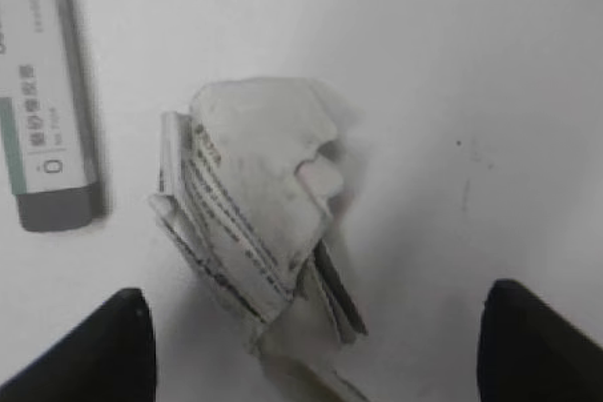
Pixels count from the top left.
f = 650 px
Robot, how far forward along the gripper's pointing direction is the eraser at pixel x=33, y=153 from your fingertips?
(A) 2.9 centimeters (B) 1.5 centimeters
A
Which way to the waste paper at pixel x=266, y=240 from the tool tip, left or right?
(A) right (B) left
B
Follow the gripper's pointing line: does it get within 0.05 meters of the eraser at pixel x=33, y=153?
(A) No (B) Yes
A
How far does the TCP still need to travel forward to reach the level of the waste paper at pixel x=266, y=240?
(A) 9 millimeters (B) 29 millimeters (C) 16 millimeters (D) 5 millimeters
B
